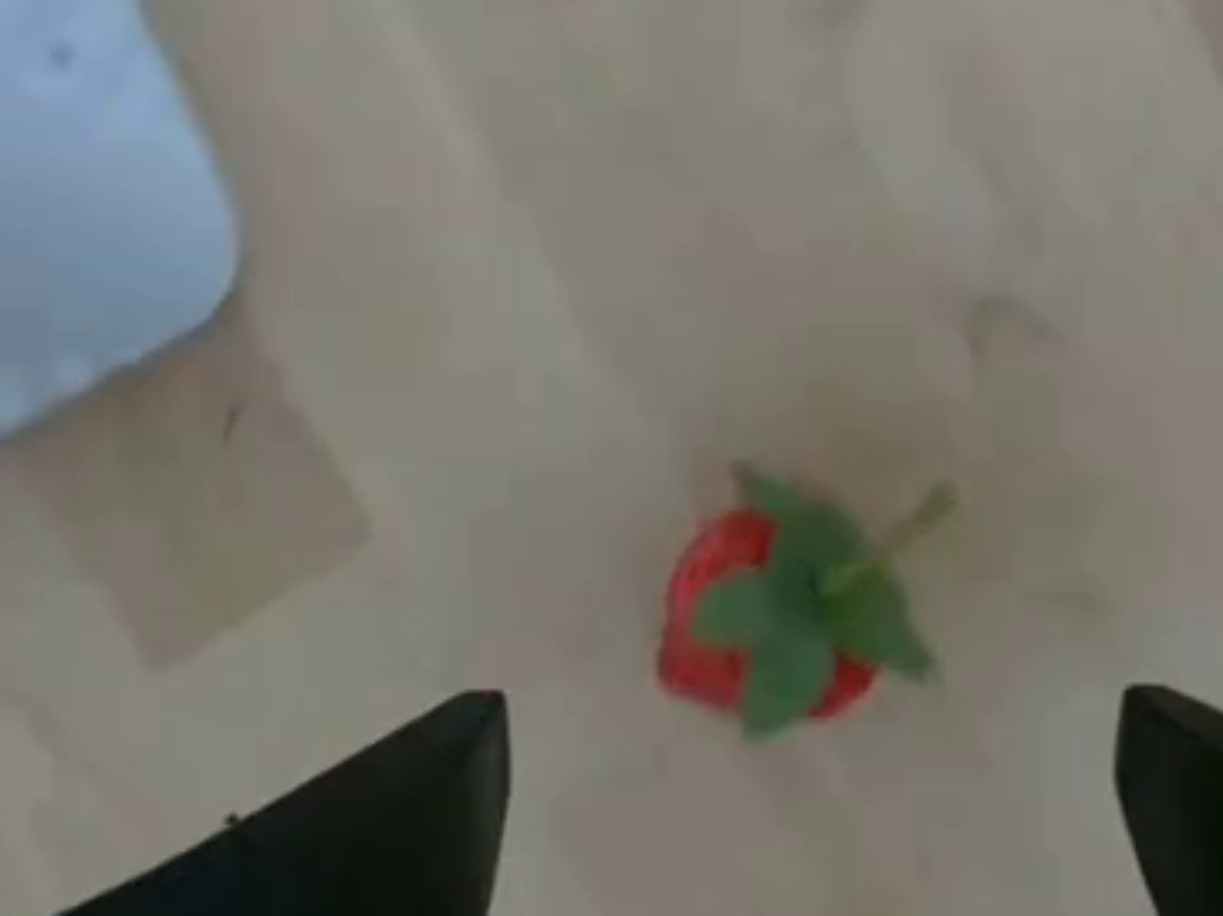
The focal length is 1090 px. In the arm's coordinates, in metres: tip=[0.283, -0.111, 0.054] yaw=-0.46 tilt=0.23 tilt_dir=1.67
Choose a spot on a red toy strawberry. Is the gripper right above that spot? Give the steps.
Red toy strawberry: at (785, 630)
Where the gripper would land: (821, 640)
Offset right in the picture: about -0.005 m
Offset up in the picture: about 0.002 m
Picture right, in the arm's axes = (cos(yaw), sin(yaw)) = (cos(-0.46), sin(-0.46)) = (0.896, -0.444)
Picture up, in the arm's axes = (-sin(yaw), cos(yaw)) = (0.444, 0.896)
Move = offset right * picture right + offset up * picture up = -0.005 * (0.896, -0.444) + 0.002 * (0.444, 0.896) = (-0.004, 0.004) m
Target = tip + move = (0.283, -0.111) + (-0.004, 0.004) = (0.279, -0.107) m
Distance to move = sqrt((-0.004)^2 + 0.004^2) = 0.006 m
Lined up (within 0.02 m)? 0.006 < 0.02, so yes
